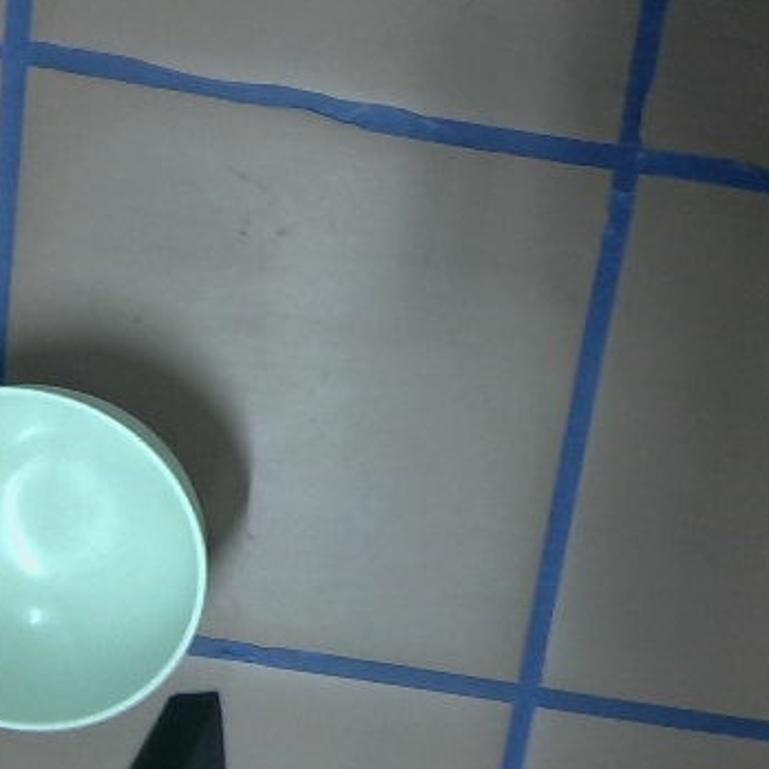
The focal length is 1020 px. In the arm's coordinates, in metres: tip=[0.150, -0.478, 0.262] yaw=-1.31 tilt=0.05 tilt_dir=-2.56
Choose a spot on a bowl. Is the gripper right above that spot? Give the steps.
Bowl: at (25, 564)
Going straight down, the gripper lands at: (473, 374)
Offset right in the picture: about -0.190 m
Offset up in the picture: about -0.076 m
Picture right, in the arm's axes = (cos(yaw), sin(yaw)) = (cos(-1.31), sin(-1.31)) = (0.258, -0.966)
Picture up, in the arm's axes = (-sin(yaw), cos(yaw)) = (0.966, 0.258)
Move = offset right * picture right + offset up * picture up = -0.190 * (0.258, -0.966) + (-0.076) * (0.966, 0.258) = (-0.122, 0.164) m
New position = tip + move = (0.150, -0.478) + (-0.122, 0.164) = (0.028, -0.314) m
Distance to move = sqrt((-0.122)^2 + 0.164^2) = 0.204 m
Lined up (within 0.02 m)? 0.204 >= 0.02, so no
